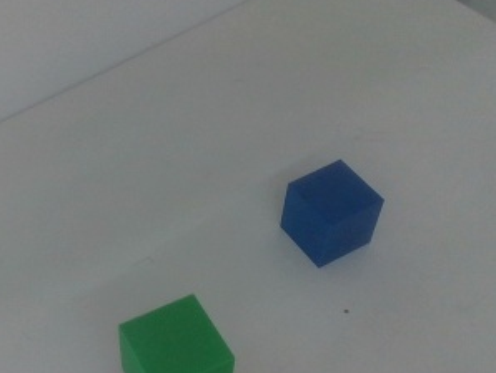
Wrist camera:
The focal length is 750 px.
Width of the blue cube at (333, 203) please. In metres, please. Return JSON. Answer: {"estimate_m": 0.070}
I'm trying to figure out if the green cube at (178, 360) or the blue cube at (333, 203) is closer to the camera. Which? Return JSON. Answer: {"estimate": "green cube"}
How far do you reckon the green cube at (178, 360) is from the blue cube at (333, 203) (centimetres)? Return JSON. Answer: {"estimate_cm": 20.8}
